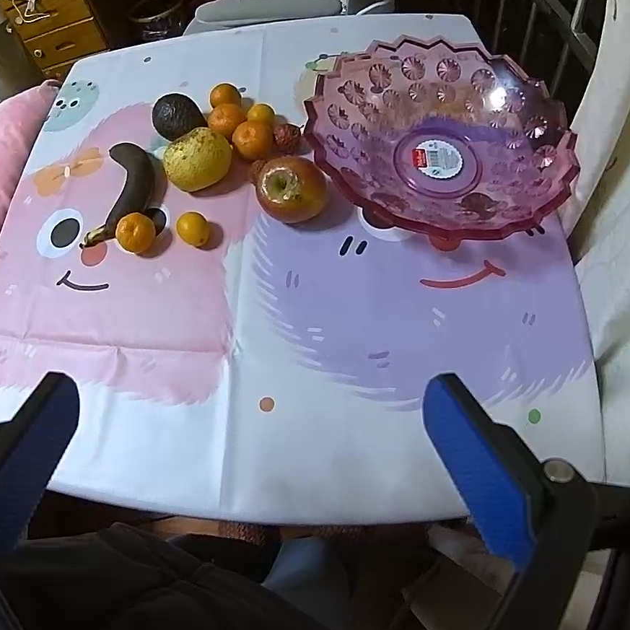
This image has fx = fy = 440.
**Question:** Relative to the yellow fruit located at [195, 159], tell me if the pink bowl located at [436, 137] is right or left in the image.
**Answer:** right

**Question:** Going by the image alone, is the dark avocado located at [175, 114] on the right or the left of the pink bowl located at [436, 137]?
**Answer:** left

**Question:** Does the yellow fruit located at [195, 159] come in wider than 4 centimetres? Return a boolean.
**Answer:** true

